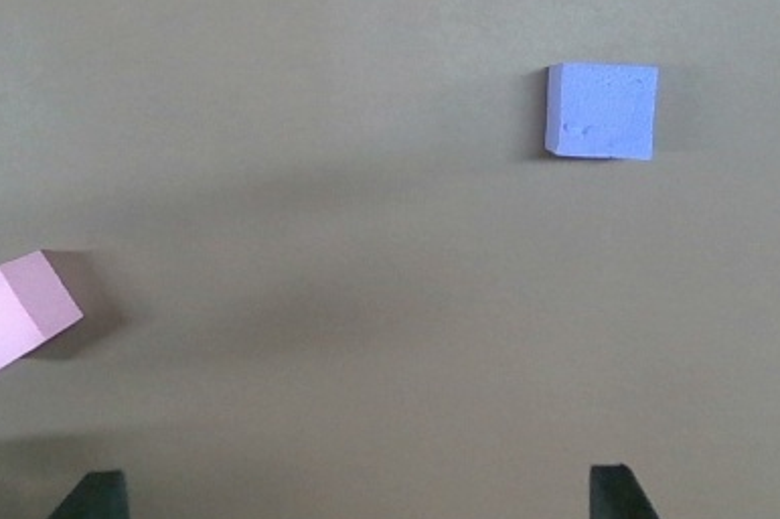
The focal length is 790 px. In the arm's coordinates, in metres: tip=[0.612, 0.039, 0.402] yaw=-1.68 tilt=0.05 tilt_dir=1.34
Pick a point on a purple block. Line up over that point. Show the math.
Purple block: at (600, 102)
Where the gripper would land: (421, 213)
Gap right in the image ~ 0.115 m
Gap up in the image ~ 0.078 m
Image right, in the arm's axes = (cos(yaw), sin(yaw)) = (cos(-1.68), sin(-1.68)) = (-0.109, -0.994)
Image up, in the arm's axes = (-sin(yaw), cos(yaw)) = (0.994, -0.109)
Move = gap right * image right + gap up * image up = 0.115 * (-0.109, -0.994) + 0.078 * (0.994, -0.109) = (0.065, -0.123) m
Target = tip + move = (0.612, 0.039) + (0.065, -0.123) = (0.677, -0.084) m
Length of the move = sqrt(0.065**2 + (-0.123)**2) = 0.139 m
Lined up already (within 0.02 m)? 0.139 >= 0.02, so no
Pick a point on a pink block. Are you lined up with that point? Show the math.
Pink block: at (19, 305)
Where the gripper would land: (421, 213)
Gap right in the image ~ -0.266 m
Gap up in the image ~ -0.050 m
Image right, in the arm's axes = (cos(yaw), sin(yaw)) = (cos(-1.68), sin(-1.68)) = (-0.109, -0.994)
Image up, in the arm's axes = (-sin(yaw), cos(yaw)) = (0.994, -0.109)
Move = gap right * image right + gap up * image up = -0.266 * (-0.109, -0.994) + (-0.050) * (0.994, -0.109) = (-0.021, 0.270) m
Target = tip + move = (0.612, 0.039) + (-0.021, 0.270) = (0.591, 0.309) m
Length of the move = sqrt((-0.021)**2 + 0.270**2) = 0.271 m
Lined up (within 0.02 m)? 0.271 >= 0.02, so no
